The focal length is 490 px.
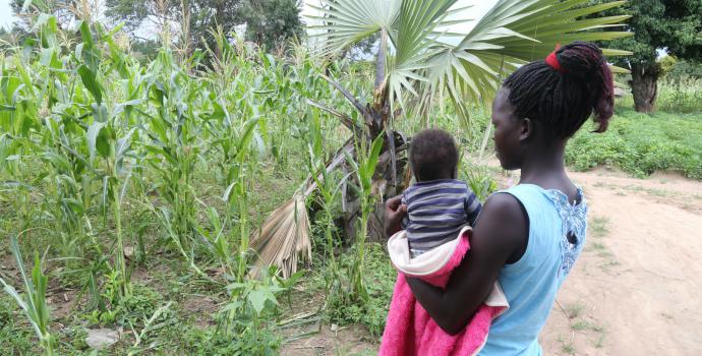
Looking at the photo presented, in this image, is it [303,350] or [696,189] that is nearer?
[303,350]

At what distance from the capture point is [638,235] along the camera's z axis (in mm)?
5312

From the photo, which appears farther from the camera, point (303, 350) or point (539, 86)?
point (303, 350)

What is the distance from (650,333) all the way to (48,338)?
3.75 metres

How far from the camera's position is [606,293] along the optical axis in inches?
160

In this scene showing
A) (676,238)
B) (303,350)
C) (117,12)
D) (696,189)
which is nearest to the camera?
(303,350)

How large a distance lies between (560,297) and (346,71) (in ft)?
16.8

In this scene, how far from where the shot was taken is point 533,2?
9.21 feet

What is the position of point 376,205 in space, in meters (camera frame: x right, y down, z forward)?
(0.22, 0.23, 4.06)

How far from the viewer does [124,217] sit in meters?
3.88

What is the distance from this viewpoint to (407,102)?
383cm

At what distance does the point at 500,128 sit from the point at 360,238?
78.3 inches

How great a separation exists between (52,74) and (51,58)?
18.6 inches

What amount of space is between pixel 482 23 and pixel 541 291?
2.41m

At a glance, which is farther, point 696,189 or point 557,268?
point 696,189

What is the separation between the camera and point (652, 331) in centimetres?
355

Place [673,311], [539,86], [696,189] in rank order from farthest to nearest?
[696,189], [673,311], [539,86]

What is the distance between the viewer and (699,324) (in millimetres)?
3631

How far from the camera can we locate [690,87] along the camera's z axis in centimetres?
2069

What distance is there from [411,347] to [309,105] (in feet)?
8.88

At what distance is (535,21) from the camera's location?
9.40ft

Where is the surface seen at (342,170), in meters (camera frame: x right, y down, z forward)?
(-0.07, -0.06, 3.92)

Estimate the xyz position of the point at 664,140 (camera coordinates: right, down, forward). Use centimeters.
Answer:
(630, -75, 977)
